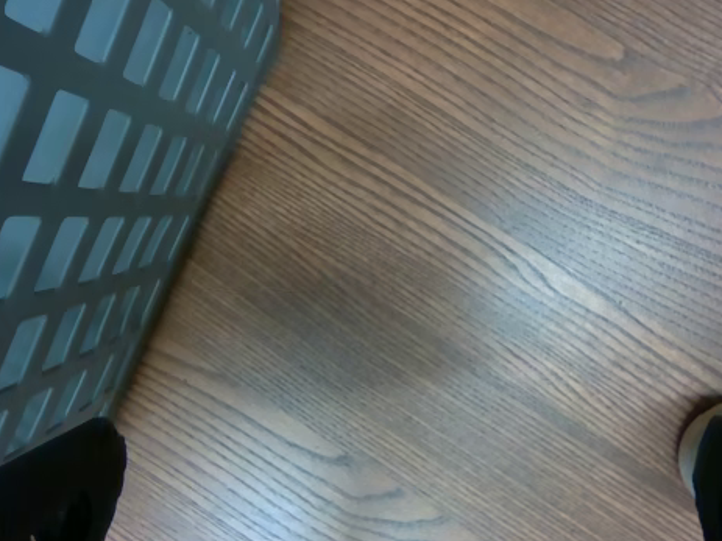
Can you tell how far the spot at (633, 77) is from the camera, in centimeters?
I'd say 27.2 centimeters.
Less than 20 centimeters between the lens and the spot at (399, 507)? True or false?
false
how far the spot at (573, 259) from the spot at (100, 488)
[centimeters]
approx 25.7 centimeters
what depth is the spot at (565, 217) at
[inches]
Estimated at 11.1 inches.
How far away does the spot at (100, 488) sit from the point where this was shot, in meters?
It's about 0.091 meters away.
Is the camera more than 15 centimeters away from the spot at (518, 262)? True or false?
true
